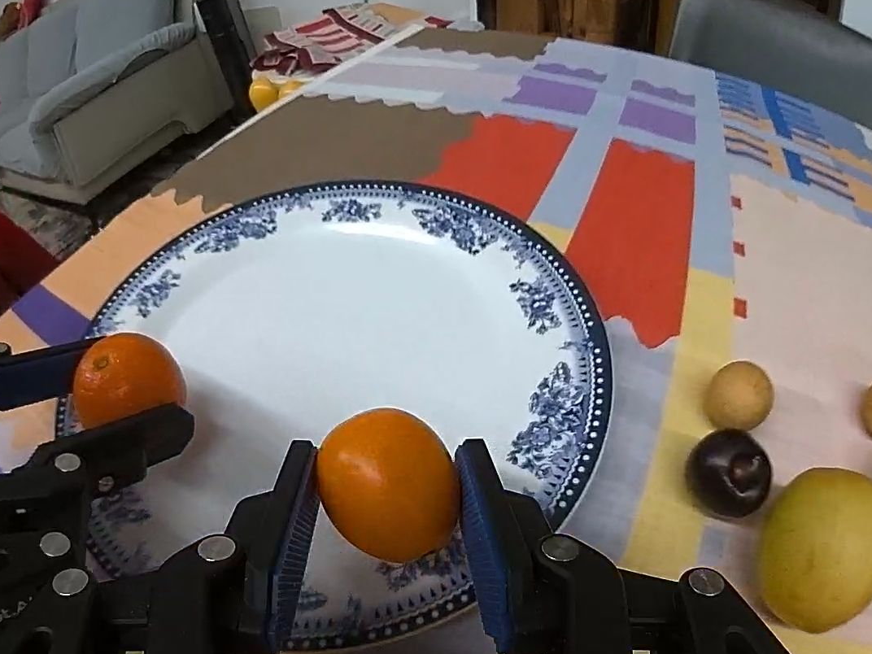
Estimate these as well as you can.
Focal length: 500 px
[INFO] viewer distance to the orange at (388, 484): 10.2 centimetres
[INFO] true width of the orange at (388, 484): 3.1 centimetres
